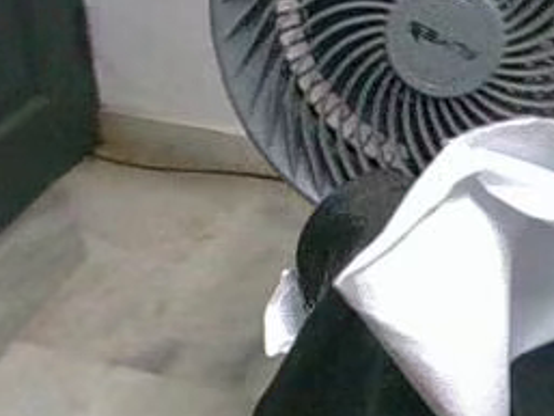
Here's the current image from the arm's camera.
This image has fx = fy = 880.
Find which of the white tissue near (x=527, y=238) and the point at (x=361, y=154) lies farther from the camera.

point at (x=361, y=154)

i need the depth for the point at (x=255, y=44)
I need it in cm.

47.7

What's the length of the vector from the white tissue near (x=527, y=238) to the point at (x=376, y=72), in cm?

40.8

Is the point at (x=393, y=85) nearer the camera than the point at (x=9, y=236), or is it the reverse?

point at (x=393, y=85)

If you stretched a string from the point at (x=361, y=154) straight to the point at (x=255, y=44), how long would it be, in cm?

8.4

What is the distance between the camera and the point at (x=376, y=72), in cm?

46.1

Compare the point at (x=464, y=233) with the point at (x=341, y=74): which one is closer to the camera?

point at (x=464, y=233)

